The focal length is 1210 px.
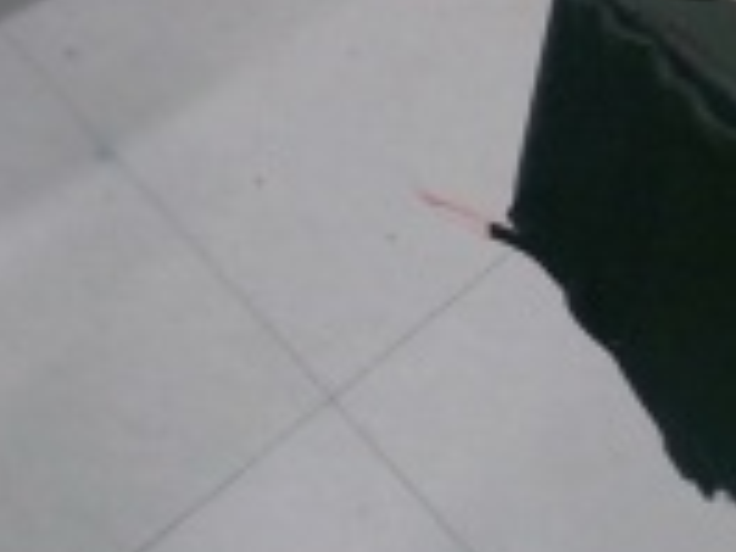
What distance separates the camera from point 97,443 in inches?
6.41

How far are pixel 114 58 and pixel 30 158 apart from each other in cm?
2.5

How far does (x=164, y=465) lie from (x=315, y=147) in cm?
6.1

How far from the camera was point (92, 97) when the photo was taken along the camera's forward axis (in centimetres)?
18.9

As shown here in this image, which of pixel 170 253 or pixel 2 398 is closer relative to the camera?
pixel 2 398

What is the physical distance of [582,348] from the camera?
0.199 metres

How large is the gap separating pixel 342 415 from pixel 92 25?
7.5 centimetres

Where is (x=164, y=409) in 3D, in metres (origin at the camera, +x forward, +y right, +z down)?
(0.169, -0.028, 0.019)

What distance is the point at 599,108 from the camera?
0.352 feet

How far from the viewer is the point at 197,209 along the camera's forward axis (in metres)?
0.186

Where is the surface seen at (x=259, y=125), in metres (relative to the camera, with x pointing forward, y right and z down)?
(0.198, -0.018, -0.024)

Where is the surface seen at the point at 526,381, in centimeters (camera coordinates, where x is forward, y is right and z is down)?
(19.3, 2.2, 1.5)

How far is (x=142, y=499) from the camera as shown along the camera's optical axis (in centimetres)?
16.1

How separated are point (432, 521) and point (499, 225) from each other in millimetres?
52

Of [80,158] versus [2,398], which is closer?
[2,398]

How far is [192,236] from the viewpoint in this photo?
7.23 inches

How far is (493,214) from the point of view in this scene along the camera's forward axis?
20.6 cm

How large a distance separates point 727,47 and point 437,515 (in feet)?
0.307

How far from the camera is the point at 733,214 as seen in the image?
9.4 centimetres
